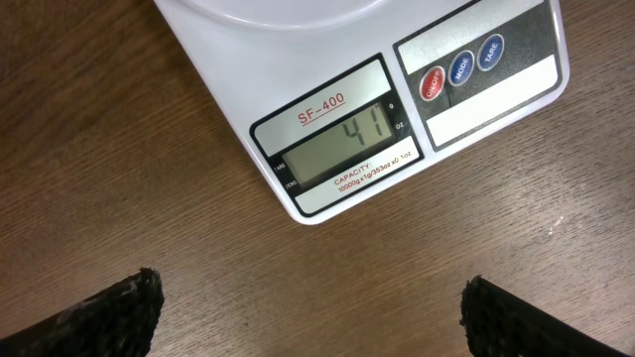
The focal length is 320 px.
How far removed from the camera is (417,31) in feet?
0.453

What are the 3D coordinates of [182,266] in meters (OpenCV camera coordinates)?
(-0.081, 0.052, 0.190)

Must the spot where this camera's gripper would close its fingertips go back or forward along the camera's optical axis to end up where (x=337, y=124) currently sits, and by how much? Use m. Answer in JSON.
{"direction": "forward", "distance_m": 0.055}

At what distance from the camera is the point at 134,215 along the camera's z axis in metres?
0.180

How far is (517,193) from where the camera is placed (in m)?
0.186

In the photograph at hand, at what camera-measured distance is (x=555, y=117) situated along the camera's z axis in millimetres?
174

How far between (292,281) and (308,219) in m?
0.051

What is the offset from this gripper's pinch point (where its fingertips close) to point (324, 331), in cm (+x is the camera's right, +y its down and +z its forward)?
(0.5, 6.5, 11.2)

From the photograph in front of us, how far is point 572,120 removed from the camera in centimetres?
17.5

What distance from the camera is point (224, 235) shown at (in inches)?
7.31

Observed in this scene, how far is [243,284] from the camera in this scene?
7.68 inches

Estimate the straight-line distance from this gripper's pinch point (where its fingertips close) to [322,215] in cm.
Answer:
7.4

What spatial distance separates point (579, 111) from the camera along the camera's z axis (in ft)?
0.570

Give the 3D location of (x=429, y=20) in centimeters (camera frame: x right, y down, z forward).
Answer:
(4.7, -6.8, 13.7)

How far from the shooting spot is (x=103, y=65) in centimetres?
15.7

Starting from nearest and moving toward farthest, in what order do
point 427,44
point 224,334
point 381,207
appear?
point 427,44, point 381,207, point 224,334

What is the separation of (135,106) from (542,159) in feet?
0.729

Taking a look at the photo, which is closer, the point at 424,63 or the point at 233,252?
the point at 424,63

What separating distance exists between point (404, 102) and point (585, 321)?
0.660 feet

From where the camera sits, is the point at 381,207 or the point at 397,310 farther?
the point at 397,310

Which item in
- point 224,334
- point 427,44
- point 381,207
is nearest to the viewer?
point 427,44

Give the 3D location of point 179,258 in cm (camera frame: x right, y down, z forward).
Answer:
(-8.2, 4.7, 18.8)

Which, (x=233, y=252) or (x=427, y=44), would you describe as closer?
(x=427, y=44)

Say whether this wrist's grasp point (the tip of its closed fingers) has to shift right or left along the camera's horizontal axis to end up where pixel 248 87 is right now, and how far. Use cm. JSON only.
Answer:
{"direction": "left", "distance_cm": 3.0}

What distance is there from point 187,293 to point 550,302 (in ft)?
0.761

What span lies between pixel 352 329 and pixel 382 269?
4.7cm

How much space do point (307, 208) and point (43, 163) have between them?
0.142m
